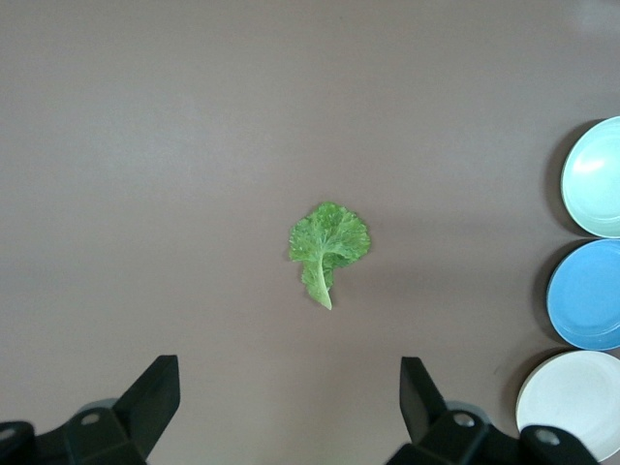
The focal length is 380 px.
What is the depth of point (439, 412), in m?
0.114
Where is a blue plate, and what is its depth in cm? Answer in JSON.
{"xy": [584, 286], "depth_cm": 65.2}
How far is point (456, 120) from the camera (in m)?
0.607
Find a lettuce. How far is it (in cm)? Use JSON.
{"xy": [330, 239], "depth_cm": 61.1}
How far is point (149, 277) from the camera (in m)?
0.624
